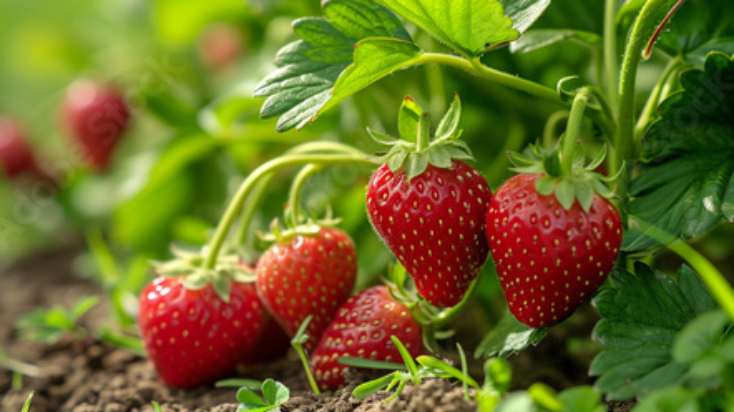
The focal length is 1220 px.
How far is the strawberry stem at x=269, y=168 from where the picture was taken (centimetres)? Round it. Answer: 34
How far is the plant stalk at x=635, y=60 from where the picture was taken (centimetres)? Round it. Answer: 30
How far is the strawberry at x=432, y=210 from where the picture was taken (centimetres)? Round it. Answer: 29
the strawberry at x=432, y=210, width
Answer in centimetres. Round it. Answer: 3
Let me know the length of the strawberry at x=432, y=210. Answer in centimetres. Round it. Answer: 5
